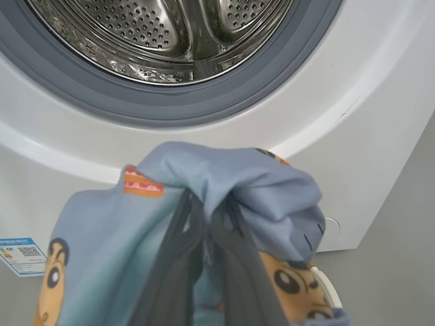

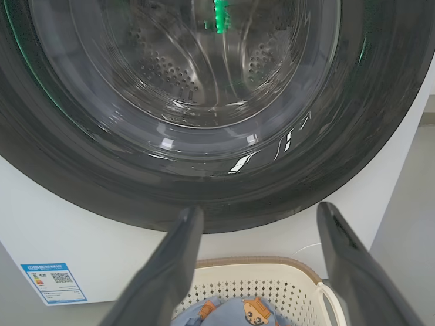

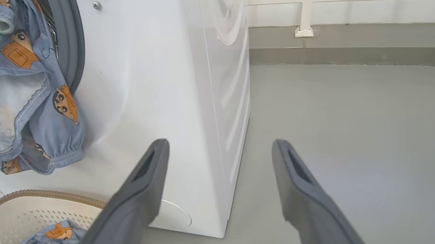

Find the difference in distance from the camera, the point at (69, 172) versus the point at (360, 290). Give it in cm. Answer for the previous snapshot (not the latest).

Looks like 28 cm.

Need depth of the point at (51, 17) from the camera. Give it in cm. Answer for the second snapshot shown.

The depth is 30 cm.

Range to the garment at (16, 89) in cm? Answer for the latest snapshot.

The garment at (16, 89) sits about 31 cm away.

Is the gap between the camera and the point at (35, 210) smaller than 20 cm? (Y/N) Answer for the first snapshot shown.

N

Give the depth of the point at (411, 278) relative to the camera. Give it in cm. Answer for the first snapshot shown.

Its depth is about 50 cm.

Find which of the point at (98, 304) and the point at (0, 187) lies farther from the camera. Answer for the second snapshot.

The point at (98, 304) is the farther one.

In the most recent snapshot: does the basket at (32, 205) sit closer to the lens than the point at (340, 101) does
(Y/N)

Y

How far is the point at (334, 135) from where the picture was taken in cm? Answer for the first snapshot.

About 34 cm.

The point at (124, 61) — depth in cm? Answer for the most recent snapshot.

Estimated at 28 cm.

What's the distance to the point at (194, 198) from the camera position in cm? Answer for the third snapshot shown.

Close to 41 cm.

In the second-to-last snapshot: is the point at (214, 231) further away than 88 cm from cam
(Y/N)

N

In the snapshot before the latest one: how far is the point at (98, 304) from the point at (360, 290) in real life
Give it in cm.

Roughly 58 cm in a straight line.

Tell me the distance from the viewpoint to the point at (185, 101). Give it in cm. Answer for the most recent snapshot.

About 29 cm from the camera.

